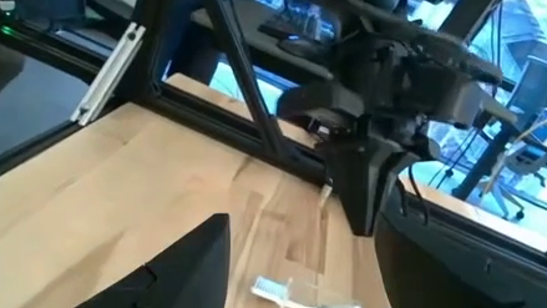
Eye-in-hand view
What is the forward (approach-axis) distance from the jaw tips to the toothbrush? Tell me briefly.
206 millimetres from the fingertips.
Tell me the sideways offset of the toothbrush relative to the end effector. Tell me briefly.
Just about 15 millimetres left.
